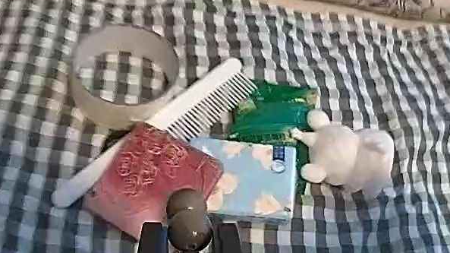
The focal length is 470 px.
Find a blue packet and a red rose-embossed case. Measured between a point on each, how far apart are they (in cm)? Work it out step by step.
Blue packet: at (256, 188), depth ≈ 29.8 cm
Red rose-embossed case: at (154, 180), depth ≈ 29.5 cm
Difference across the image ≈ 6.6 cm
Depth difference = 29.8 − 29.5 = 0.3 cm
Distance = √(difference across the image² + depth difference²) = √(6.6² + 0.3²) = 6.6 cm
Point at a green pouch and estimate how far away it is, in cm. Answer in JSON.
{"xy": [271, 112], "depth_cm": 34.5}
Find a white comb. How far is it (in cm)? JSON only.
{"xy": [184, 107], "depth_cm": 34.0}
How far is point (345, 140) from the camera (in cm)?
32.0
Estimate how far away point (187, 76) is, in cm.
37.6
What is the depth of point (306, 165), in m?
0.324
